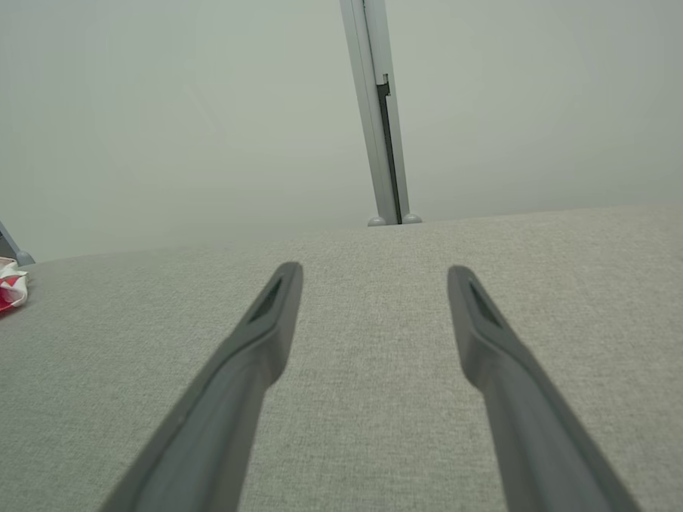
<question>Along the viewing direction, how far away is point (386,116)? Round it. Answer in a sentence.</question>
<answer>The camera is separated from point (386,116) by 26 in.</answer>
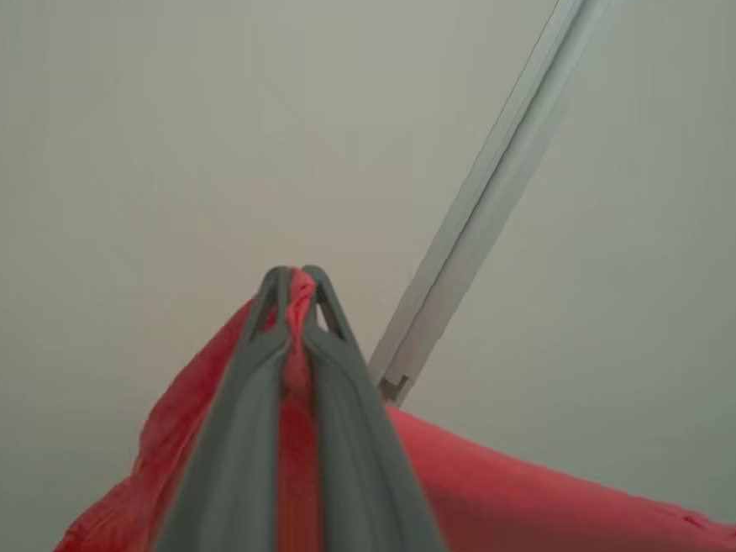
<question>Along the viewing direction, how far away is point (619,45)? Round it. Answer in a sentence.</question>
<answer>The camera is separated from point (619,45) by 19 in.</answer>
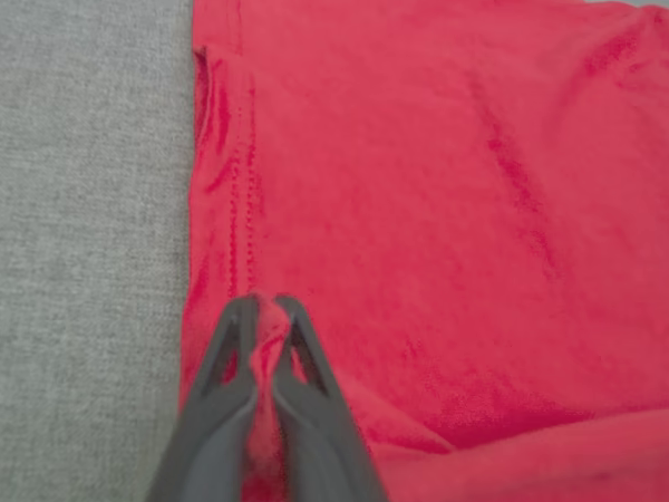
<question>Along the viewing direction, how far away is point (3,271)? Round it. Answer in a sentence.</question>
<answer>The camera is separated from point (3,271) by 5 in.</answer>
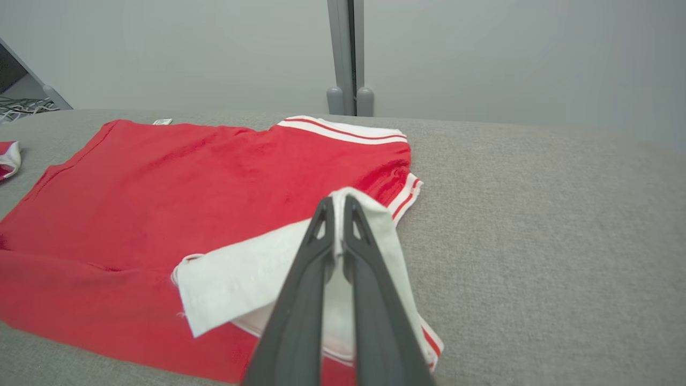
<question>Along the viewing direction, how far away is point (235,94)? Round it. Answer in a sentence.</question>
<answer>The camera is separated from point (235,94) by 26 in.</answer>
